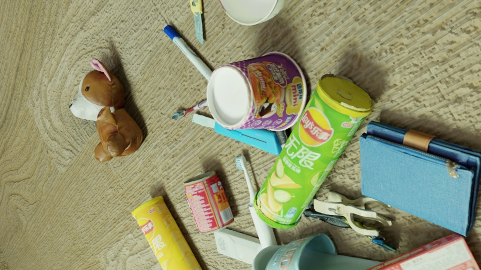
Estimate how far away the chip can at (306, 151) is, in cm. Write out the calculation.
Edges: (354, 82), (262, 220)
Physical size across the line of sight ≈ 21.2 cm
Size in pixels = sqrt((354 - 262)^2 + (220 - 82)^2) = 166 px
Focal length ≈ 480 px
Distance = focal length * physical size / size in pixels = 480 * 21.2 / 166 = 61.3 cm
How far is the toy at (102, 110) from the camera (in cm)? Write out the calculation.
Edges: (91, 59), (138, 148)
Physical size across the line of sight ≈ 20.4 cm
Size in pixels = sqrt((138 - 91)^2 + (148 - 59)^2) = 101 px
Distance = focal length * physical size / size in pixels = 480 * 20.4 / 101 = 97.0 cm
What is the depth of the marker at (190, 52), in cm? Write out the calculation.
Edges: (165, 26), (210, 76)
Physical size across the line of sight ≈ 11.0 cm
Size in pixels = sqrt((210 - 165)^2 + (76 - 26)^2) = 67 px
Distance = focal length * physical size / size in pixels = 480 * 11.0 / 67 = 78.8 cm
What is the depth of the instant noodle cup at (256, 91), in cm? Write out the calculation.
Edges: (206, 91), (307, 91)
Physical size across the line of sight ≈ 13.4 cm
Size in pixels = 307 - 206 = 101 px
Distance = focal length * physical size / size in pixels = 480 * 13.4 / 101 = 63.7 cm
